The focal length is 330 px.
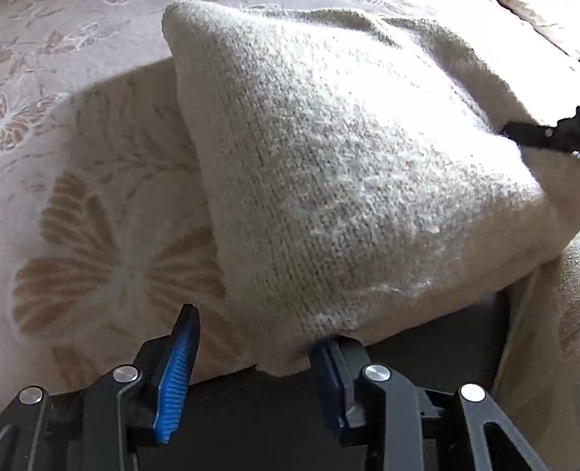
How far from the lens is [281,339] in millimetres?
102

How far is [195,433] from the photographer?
0.436 feet

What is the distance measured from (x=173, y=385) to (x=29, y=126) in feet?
0.826

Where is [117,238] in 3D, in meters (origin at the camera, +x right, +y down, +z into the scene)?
(-0.097, 0.002, 0.168)

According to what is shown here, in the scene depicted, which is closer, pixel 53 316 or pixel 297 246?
pixel 297 246

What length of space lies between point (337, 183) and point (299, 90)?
52 millimetres

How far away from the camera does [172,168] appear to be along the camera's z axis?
196mm

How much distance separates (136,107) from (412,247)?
0.219 m

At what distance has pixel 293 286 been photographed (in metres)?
0.102

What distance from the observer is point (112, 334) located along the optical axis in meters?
0.144

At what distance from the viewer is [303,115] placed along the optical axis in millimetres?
125

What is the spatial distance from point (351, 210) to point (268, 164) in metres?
0.037

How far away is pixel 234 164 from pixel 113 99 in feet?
0.552

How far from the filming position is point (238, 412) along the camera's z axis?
142 millimetres

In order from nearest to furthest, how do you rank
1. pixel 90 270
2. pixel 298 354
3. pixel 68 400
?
pixel 68 400, pixel 298 354, pixel 90 270

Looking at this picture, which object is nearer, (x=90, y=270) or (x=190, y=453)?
(x=190, y=453)

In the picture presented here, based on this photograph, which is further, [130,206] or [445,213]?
[130,206]

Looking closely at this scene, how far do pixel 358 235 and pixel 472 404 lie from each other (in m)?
0.061

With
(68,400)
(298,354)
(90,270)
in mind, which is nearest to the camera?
(68,400)

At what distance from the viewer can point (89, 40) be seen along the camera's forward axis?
0.262 metres

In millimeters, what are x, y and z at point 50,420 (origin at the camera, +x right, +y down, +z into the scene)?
(-57, 47, 55)

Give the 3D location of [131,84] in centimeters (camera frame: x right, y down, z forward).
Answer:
(-12.9, -12.8, 23.1)

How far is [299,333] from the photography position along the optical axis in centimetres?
9.8
